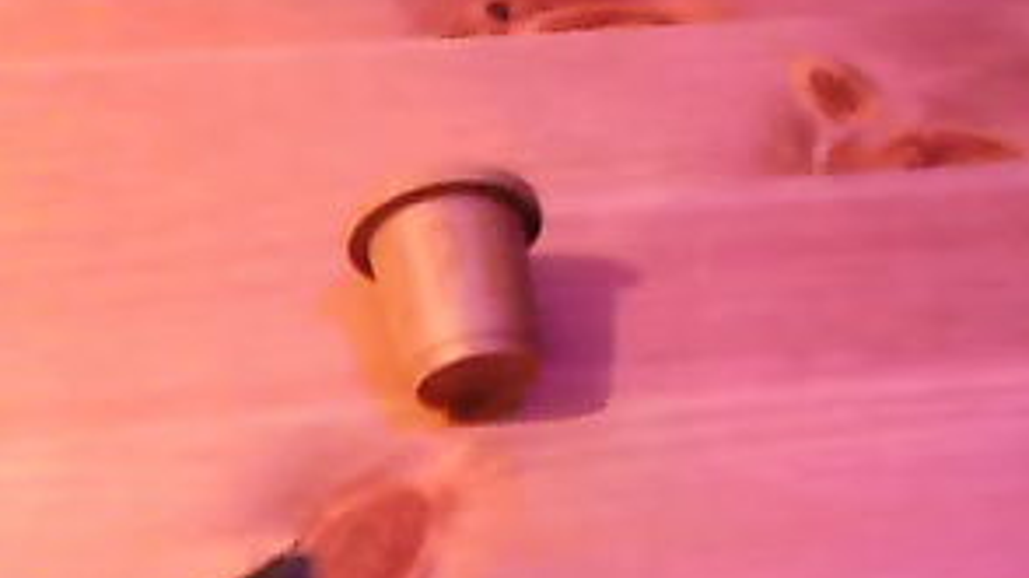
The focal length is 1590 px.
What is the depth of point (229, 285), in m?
0.26
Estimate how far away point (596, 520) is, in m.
0.23
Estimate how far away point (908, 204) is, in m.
0.28
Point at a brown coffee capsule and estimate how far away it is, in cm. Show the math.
Position in the image: (442, 246)
Endpoints: (444, 173), (444, 411)
Size in the image = 411 − 173 = 238 px
Physical size ≈ 3.6 cm
Depth = focal length × physical size / size in the image = 1590 × 3.6 / 238 = 24.1 cm
